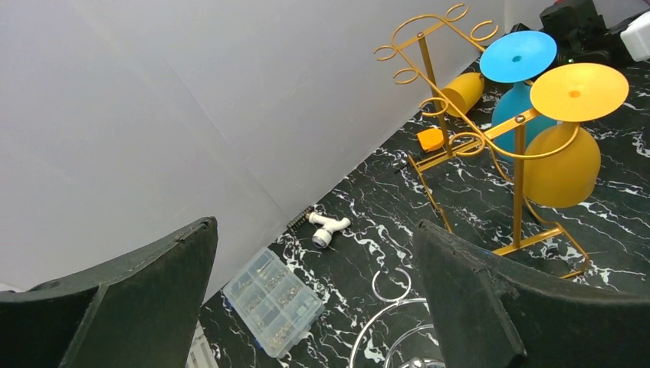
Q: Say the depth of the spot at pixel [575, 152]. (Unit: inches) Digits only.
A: 14.3
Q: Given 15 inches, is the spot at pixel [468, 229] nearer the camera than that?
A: No.
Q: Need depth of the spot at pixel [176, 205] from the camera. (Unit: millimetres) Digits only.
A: 623
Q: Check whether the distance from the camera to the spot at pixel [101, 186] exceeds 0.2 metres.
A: Yes.
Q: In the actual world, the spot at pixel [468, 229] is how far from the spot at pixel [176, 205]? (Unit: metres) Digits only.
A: 0.557
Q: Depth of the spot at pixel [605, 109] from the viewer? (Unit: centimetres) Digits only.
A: 29.5
